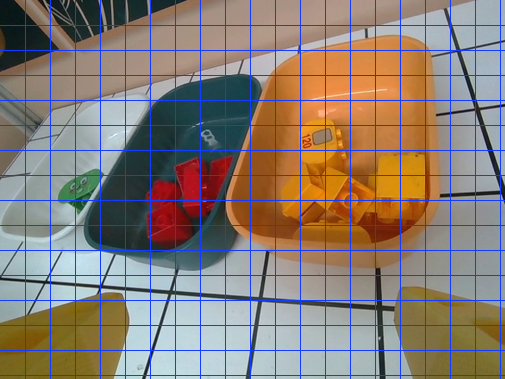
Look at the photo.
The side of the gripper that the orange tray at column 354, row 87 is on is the right.
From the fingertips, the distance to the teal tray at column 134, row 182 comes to 13.0 in.
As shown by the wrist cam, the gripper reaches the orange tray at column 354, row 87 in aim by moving up.
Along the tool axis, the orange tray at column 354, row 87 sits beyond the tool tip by 12.5 in.
